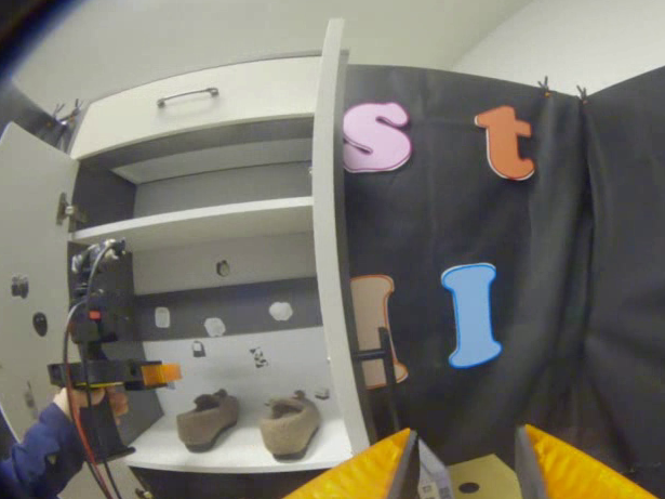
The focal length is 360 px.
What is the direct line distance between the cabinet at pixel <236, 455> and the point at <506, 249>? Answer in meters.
~0.848 meters
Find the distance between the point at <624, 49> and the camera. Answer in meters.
~0.807 meters
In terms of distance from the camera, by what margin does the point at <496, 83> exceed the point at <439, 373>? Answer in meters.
~0.125 meters
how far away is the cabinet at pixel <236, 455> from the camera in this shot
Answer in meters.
~0.550 meters
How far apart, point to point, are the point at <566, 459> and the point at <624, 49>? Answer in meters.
~1.564 meters
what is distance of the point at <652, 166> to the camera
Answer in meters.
~0.602 meters
